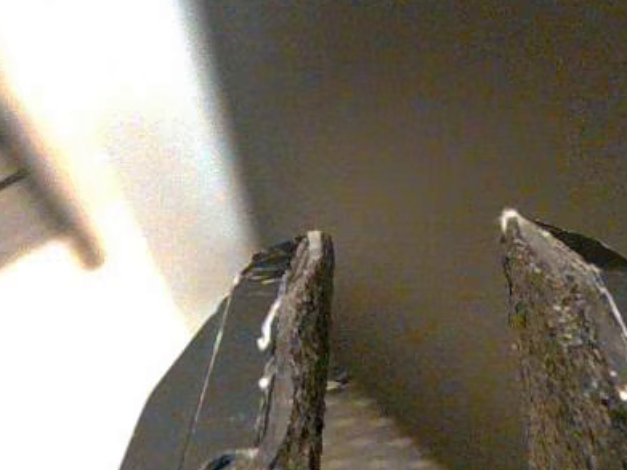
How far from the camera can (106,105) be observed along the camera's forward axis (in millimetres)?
657

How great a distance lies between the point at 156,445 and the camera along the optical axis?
66 mm

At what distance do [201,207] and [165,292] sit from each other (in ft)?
0.426

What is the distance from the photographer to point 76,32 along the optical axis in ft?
1.935

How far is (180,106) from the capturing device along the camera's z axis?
0.708m

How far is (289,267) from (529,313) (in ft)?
0.115

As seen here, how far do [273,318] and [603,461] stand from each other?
3.8 cm

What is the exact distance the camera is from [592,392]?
69mm

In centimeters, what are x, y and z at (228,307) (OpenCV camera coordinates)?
(-1.0, 0.8, 8.0)

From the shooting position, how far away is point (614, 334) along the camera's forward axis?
0.223ft

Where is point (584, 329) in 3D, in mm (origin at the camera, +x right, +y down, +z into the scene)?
(30, 10, 71)

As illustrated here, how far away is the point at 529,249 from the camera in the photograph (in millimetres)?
90

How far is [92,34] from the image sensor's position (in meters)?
0.600

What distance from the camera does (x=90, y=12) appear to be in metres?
0.584

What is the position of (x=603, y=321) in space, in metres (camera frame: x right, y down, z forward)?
(0.031, 0.009, 0.069)
